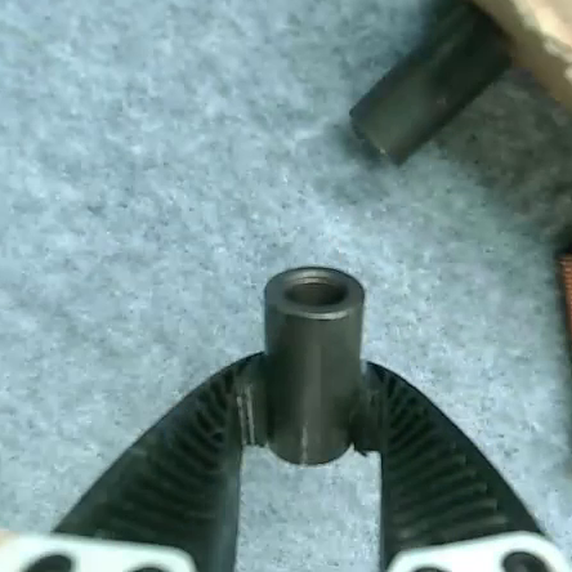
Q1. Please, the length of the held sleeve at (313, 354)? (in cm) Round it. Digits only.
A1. 4

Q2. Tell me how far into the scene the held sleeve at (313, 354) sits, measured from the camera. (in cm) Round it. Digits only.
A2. 10

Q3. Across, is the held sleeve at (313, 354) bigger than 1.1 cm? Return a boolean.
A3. True

